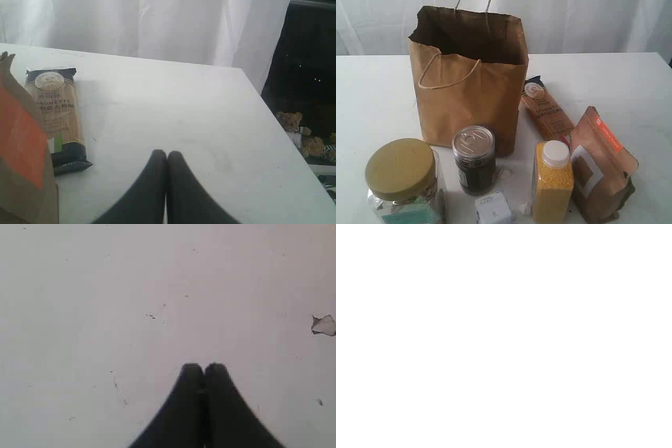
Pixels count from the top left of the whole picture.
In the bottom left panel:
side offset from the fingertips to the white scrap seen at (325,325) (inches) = right 3.8
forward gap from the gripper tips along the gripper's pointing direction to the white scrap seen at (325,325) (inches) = 6.9
